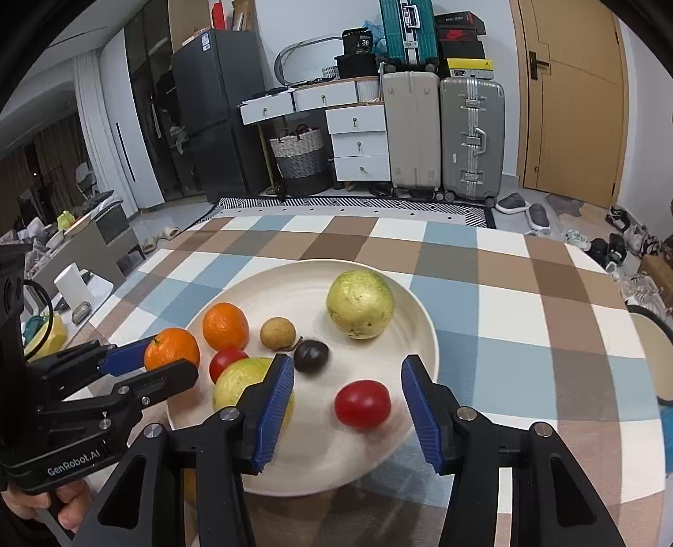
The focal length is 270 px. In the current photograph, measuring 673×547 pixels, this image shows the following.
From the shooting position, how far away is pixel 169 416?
5.56 inches

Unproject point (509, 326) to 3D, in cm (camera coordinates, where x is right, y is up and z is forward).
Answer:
(14.6, -4.2, 19.2)

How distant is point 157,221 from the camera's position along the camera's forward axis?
7.634 ft

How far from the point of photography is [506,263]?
257 millimetres

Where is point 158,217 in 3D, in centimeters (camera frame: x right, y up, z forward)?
(-194.2, 64.9, 244.7)

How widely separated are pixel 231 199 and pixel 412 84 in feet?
5.33

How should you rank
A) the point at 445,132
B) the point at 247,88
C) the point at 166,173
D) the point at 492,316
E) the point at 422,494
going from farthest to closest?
the point at 166,173
the point at 247,88
the point at 445,132
the point at 492,316
the point at 422,494

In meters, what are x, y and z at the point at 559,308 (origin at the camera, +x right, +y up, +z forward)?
(0.212, -0.029, 0.192)

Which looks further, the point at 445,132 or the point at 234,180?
the point at 234,180

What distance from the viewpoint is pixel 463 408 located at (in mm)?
73

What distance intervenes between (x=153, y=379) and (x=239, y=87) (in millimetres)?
2163

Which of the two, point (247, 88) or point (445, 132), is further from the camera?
point (247, 88)

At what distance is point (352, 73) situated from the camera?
1292 mm

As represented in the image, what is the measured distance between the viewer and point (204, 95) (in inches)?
60.97

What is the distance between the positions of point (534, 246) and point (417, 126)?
1330mm

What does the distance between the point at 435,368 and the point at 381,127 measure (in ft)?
5.19

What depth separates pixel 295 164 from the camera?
1742 mm

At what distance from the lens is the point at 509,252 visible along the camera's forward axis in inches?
10.64

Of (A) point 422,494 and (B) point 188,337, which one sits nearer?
(A) point 422,494

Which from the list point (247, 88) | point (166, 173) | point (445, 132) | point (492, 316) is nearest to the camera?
point (492, 316)

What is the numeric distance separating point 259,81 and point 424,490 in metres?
2.40

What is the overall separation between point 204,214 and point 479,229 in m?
2.19

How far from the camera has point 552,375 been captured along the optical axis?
14.5 centimetres
